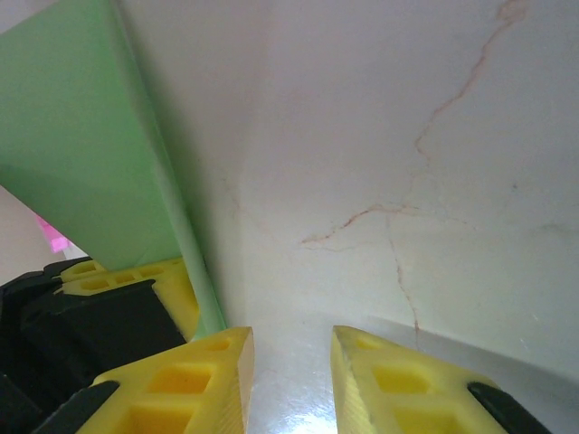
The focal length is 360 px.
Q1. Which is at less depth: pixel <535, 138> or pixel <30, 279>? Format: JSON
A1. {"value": "pixel <535, 138>"}

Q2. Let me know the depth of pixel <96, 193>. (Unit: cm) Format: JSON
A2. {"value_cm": 15.8}

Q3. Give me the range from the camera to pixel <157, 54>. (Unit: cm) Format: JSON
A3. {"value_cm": 14.8}

